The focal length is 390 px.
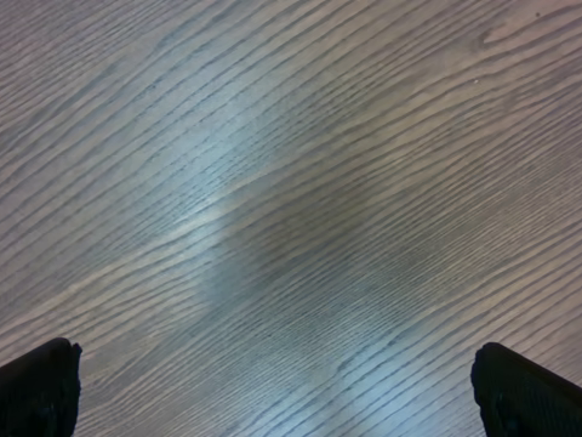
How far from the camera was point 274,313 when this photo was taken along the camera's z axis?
0.308 metres

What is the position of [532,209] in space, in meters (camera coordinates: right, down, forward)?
(0.192, -0.007, 0.313)

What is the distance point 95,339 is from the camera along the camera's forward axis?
0.986ft

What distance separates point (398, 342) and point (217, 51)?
26.4 centimetres

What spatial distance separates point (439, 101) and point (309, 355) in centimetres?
22.1

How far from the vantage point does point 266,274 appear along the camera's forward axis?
30.4 centimetres

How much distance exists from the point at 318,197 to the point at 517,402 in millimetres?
227

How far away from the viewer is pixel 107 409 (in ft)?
1.013

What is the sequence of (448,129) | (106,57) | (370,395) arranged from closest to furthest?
(106,57) → (448,129) → (370,395)

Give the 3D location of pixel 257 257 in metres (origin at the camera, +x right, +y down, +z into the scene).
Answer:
(-0.026, 0.030, 0.302)

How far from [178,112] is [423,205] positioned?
197mm

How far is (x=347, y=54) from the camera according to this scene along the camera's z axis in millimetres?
287

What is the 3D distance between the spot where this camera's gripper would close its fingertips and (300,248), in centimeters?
20.9

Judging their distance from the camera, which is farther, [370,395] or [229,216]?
[370,395]

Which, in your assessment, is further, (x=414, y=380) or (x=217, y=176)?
(x=414, y=380)

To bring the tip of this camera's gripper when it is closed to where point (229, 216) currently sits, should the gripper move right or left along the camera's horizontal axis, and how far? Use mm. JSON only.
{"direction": "left", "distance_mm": 45}

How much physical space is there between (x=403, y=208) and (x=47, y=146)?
0.267 meters

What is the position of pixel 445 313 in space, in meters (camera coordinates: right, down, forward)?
(0.125, 0.077, 0.319)

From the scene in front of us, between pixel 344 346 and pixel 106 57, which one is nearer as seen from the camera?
pixel 106 57

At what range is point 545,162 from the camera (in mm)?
309

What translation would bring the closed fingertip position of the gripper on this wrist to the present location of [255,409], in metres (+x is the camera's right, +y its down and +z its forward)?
(-0.028, 0.120, 0.223)

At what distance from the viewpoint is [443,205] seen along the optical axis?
307 mm

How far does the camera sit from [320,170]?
0.973 feet

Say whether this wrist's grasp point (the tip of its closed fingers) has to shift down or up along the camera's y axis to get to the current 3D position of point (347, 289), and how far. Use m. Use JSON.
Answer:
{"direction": "down", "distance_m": 0.021}

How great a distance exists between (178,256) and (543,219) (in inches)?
11.38

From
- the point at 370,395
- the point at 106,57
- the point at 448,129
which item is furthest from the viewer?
the point at 370,395

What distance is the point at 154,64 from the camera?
0.278 metres
